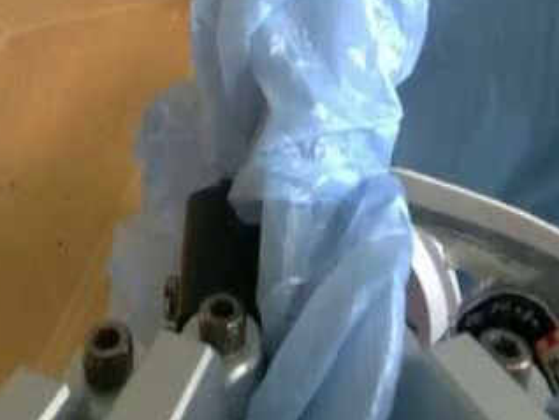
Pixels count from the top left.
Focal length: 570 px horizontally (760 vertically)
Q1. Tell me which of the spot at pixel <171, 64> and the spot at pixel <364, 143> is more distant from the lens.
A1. That's the spot at pixel <171, 64>.

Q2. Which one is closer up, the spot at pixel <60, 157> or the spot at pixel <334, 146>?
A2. The spot at pixel <334, 146>, by the look of it.

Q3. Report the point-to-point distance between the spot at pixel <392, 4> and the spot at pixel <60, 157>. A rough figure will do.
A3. Just about 37 cm.

